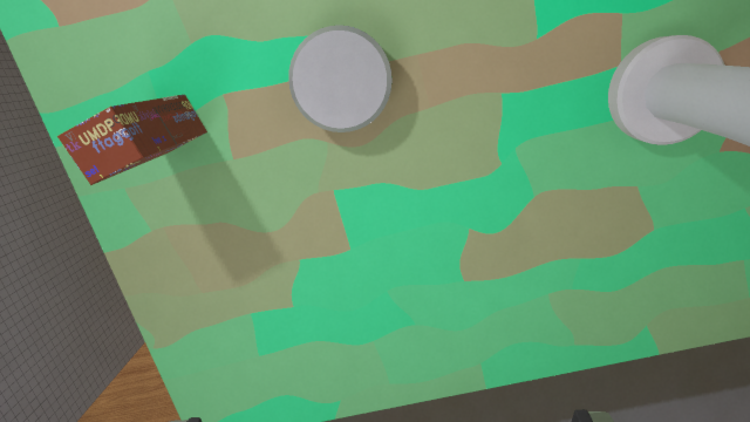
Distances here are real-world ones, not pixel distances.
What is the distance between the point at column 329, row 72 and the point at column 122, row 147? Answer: about 6.4 inches
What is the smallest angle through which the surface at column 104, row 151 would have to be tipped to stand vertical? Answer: about 90°
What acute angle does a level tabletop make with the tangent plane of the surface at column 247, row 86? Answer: about 0°
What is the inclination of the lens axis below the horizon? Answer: about 72°
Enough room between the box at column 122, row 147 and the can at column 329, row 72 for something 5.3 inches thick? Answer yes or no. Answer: no
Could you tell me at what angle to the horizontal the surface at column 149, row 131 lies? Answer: about 90°
